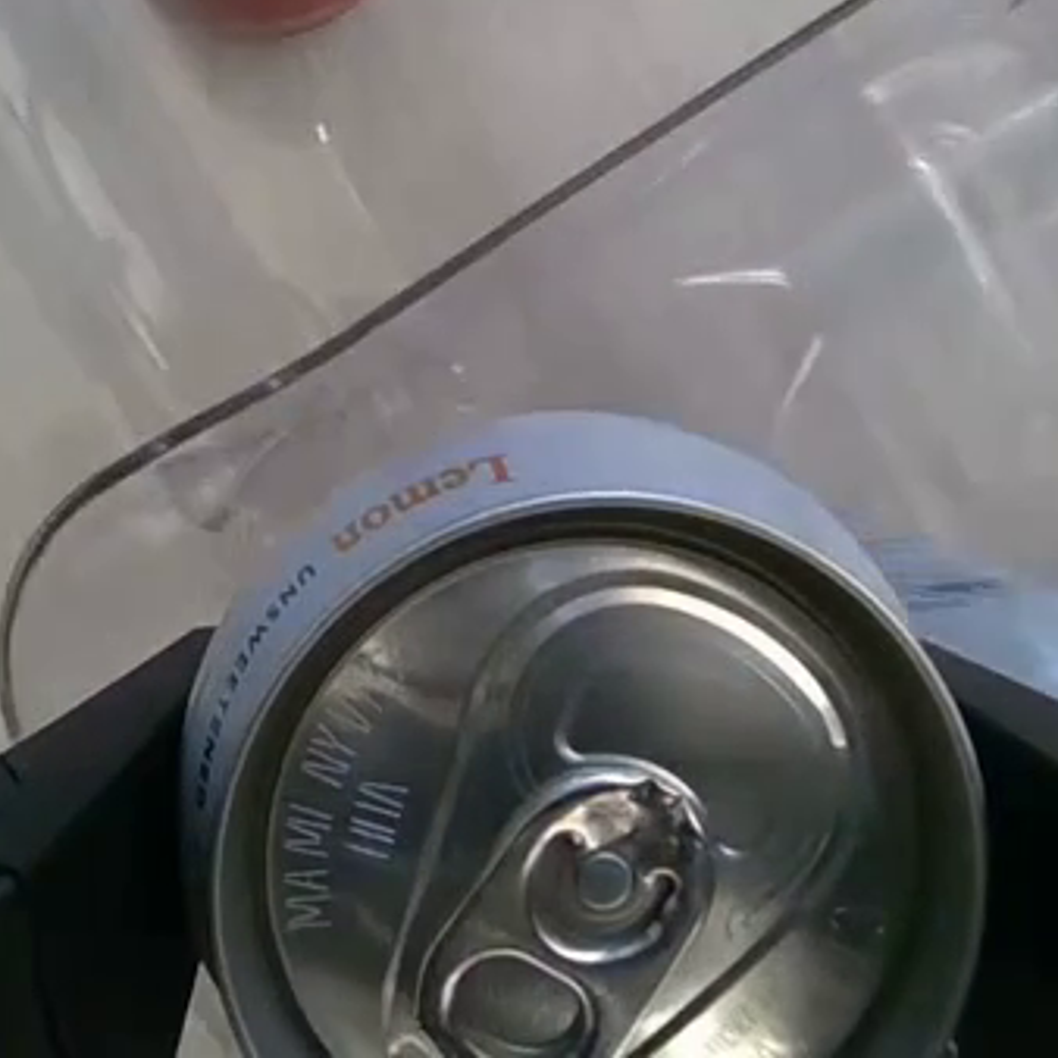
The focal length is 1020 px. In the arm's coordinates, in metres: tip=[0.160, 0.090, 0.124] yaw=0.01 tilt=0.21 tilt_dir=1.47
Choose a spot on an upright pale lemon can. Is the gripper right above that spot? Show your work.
Upright pale lemon can: at (574, 777)
Going straight down, the gripper lands at: (547, 668)
Offset right in the picture: about -0.002 m
Offset up in the picture: about 0.003 m
Picture right, in the arm's axes = (cos(yaw), sin(yaw)) = (cos(0.01), sin(0.01)) = (1.000, 0.010)
Picture up, in the arm's axes = (-sin(yaw), cos(yaw)) = (-0.010, 1.000)
Move = offset right * picture right + offset up * picture up = -0.002 * (1.000, 0.010) + 0.003 * (-0.010, 1.000) = (-0.002, 0.003) m
Goal = tip + move = (0.160, 0.090) + (-0.002, 0.003) = (0.158, 0.093) m
Distance to move = sqrt((-0.002)^2 + 0.003^2) = 0.004 m
Lined up (within 0.02 m)? 0.004 < 0.02, so yes
